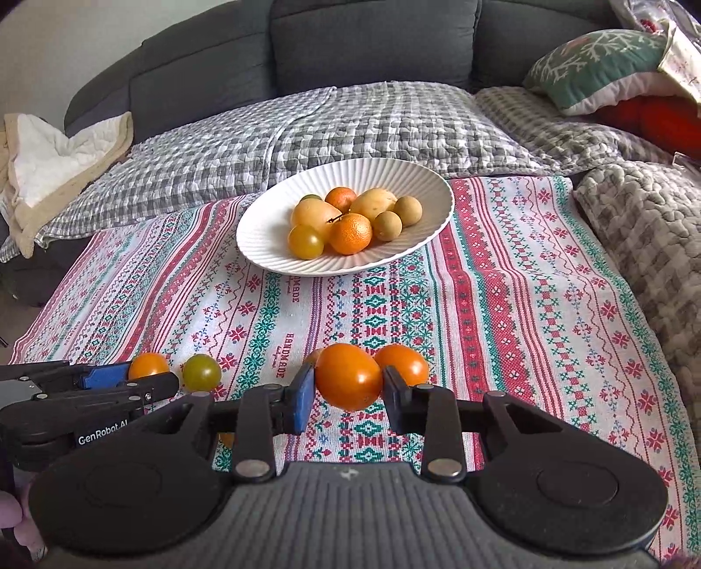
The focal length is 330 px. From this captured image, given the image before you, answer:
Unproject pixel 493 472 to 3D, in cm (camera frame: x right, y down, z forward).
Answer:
(2.8, 3.4, 5.1)

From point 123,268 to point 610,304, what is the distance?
21.47 inches

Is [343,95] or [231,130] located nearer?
[231,130]

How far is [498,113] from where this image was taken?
0.531 metres

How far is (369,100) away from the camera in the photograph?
23.03 inches

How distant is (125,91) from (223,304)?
1.176 metres

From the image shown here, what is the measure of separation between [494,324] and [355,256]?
0.124m

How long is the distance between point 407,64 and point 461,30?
0.180 metres

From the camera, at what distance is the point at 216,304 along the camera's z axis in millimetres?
280

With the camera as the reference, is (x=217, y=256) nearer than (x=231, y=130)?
Yes

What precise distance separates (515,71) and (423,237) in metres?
0.716

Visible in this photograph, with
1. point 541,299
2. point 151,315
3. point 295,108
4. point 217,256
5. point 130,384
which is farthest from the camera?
point 295,108

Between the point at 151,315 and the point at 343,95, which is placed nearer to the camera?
the point at 151,315

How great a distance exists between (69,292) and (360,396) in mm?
506

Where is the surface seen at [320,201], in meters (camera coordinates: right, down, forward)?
(-0.025, -0.086, 0.287)

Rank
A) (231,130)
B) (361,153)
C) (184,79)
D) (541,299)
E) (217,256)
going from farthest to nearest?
(184,79) → (231,130) → (361,153) → (217,256) → (541,299)

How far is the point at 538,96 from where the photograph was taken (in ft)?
1.715

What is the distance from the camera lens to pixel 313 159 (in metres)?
0.403

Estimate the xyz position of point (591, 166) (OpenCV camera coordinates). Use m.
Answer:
(0.288, -0.154, 0.282)

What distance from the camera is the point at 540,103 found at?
0.480 metres

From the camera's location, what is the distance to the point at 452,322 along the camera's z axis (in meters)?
0.226

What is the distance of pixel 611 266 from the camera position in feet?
0.744

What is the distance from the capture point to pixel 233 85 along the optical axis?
30.32 inches
